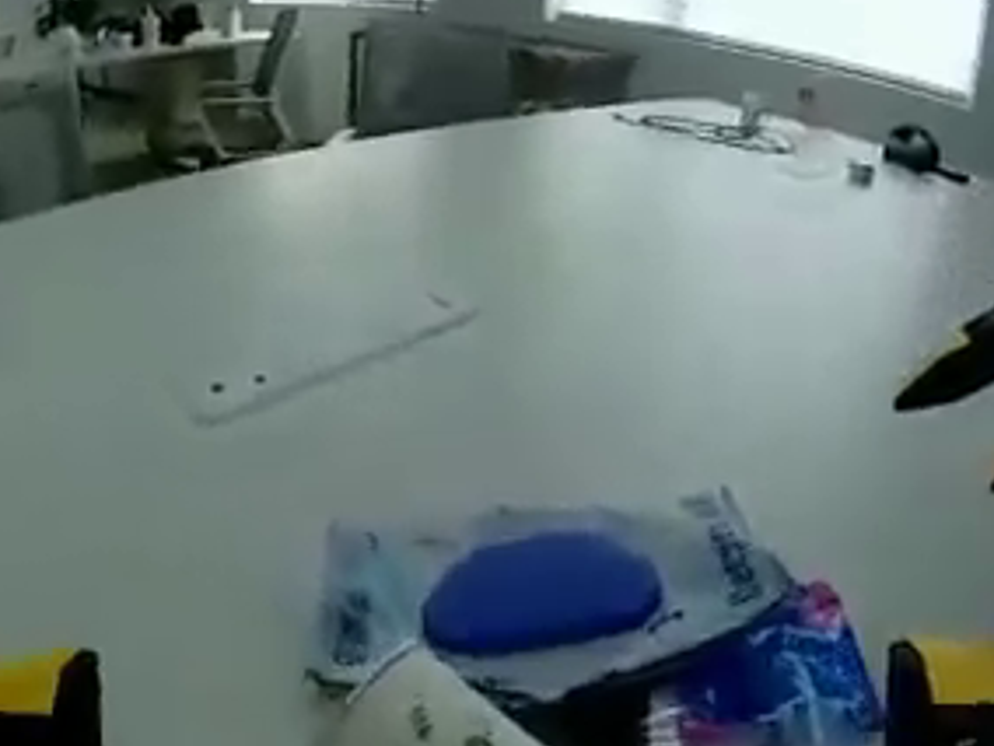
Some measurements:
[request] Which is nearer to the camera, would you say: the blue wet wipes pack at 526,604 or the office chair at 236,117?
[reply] the blue wet wipes pack
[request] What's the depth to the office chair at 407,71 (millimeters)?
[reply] about 2230 mm
